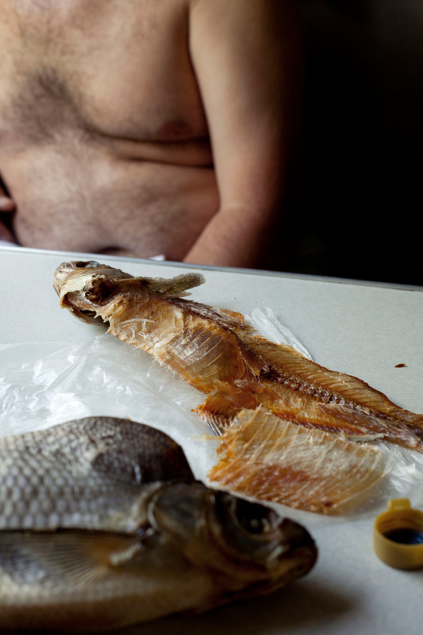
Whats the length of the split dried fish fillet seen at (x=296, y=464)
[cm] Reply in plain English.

The longest visible dimension of the split dried fish fillet seen at (x=296, y=464) is 8.5 centimeters.

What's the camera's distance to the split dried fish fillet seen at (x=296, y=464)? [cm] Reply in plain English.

The range from the camera to the split dried fish fillet seen at (x=296, y=464) is 41.8 centimeters.

